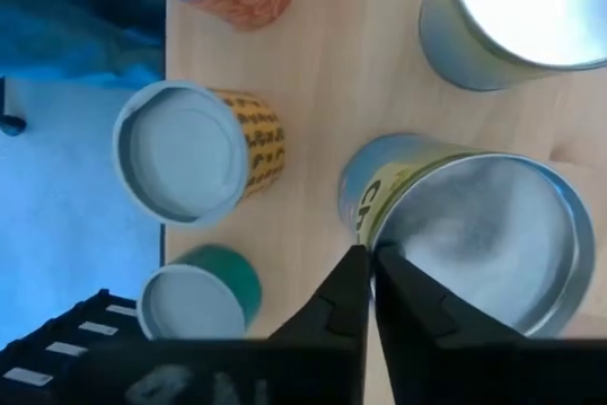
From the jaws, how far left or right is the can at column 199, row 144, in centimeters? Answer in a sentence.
Centering the tool tip on the can at column 199, row 144 calls for a sideways translation of 7.2 centimeters left.

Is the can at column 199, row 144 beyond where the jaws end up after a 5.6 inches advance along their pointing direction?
no

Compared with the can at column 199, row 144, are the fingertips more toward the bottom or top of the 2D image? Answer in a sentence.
The fingertips are nearer the bottom of the 2D image than the can at column 199, row 144.

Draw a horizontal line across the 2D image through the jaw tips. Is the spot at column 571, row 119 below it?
No.

